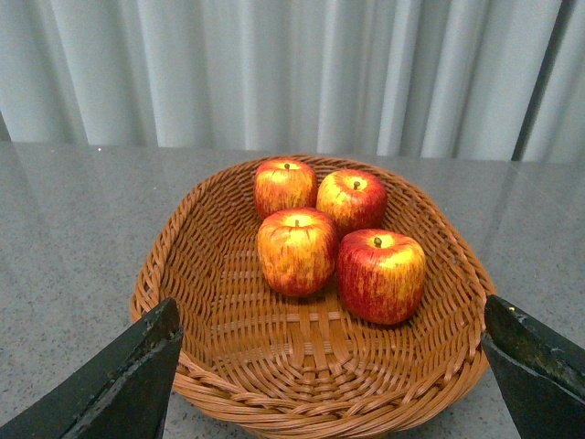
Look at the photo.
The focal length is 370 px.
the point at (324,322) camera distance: 28 cm
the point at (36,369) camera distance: 25 cm
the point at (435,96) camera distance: 61 cm
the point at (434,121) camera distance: 63 cm
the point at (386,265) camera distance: 25 cm
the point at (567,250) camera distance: 40 cm
